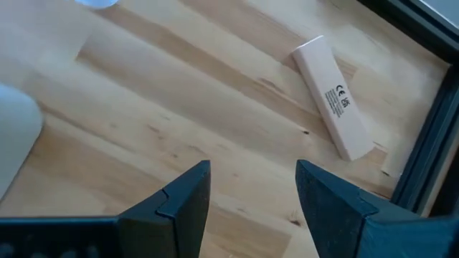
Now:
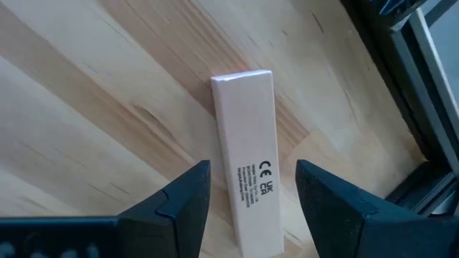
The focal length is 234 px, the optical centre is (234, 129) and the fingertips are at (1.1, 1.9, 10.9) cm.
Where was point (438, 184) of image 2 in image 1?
out of view
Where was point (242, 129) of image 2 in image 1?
[319, 69]
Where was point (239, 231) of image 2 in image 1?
[339, 136]
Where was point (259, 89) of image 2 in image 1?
[321, 46]
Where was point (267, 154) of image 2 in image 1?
[338, 81]
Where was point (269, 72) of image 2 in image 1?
[322, 36]
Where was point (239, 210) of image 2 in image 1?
[334, 120]
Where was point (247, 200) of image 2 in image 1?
[337, 113]
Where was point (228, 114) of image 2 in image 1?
[309, 63]
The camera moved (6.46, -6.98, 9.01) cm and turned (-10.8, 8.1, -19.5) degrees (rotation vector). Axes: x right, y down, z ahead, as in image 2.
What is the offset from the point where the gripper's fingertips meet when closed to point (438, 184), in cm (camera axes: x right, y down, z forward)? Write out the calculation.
Same point in image 1: out of view, so can't triangulate
Estimated depth ≈ 17.5 cm
Right of the camera ≈ 15.5 cm
Down from the camera ≈ 4.2 cm
Offset = (right, down, depth) - fingertips = (15.5, 4.2, 17.5) - (1.1, 1.9, 10.9) = (14.4, 2.3, 6.6) cm
Between the fingers? no
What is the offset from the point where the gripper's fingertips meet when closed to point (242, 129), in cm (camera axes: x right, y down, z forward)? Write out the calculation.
Same point in image 1: (319, 69)
Lens distortion: small
Corrected for the turn = (319, 69) rotated by (10.8, -8.1, 19.5) degrees = (310, 52)
Disparity in y = 52 - 129 = -77 px
Pixels from centre = 52 - 129 = -77 px
Depth = (focal length · move down - pixels from centre · move ahead) / disparity = (234 · (-6.98) - (-77) · 9.01) / (-77) = (-1633.32 - (-693.77)) / (-77) = -939.55 / (-77) = 12.2 cm
Right of the camera = (x - centre x) · depth / focal length = (242 - 234) · 12.2 / 234 = 0.4 cm
Down from the camera = (y - centre y) · depth / focal length = (129 - 129) · 12.2 / 234 = 0.0 cm
Offset = (right, down, depth) - fingertips = (0.4, 0.0, 12.2) - (1.1, 1.9, 10.9) = (-0.7, -1.9, 1.3) cm
Between the fingers? no
